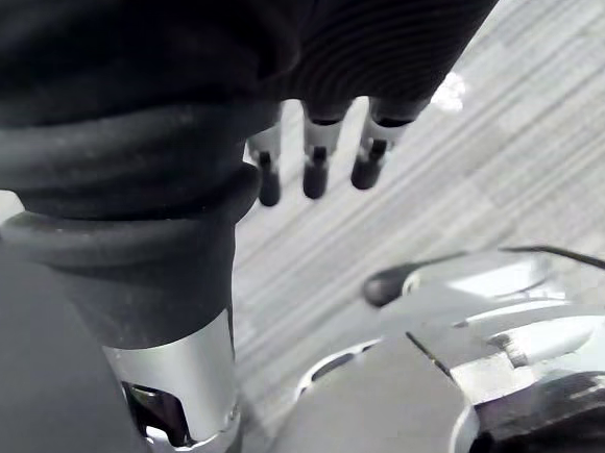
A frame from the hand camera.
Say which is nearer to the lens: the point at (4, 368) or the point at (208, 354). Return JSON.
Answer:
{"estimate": "point at (208, 354)"}
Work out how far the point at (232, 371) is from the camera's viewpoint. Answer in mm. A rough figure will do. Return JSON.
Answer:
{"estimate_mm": 85}
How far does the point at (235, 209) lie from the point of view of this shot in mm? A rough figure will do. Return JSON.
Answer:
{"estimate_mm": 64}
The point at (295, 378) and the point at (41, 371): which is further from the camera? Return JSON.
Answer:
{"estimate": "point at (295, 378)"}
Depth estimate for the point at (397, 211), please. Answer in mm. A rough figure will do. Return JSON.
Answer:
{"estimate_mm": 569}
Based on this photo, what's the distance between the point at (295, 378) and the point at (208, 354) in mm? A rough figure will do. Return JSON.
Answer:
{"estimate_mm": 562}
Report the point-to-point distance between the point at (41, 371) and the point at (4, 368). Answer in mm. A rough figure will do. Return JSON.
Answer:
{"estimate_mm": 35}
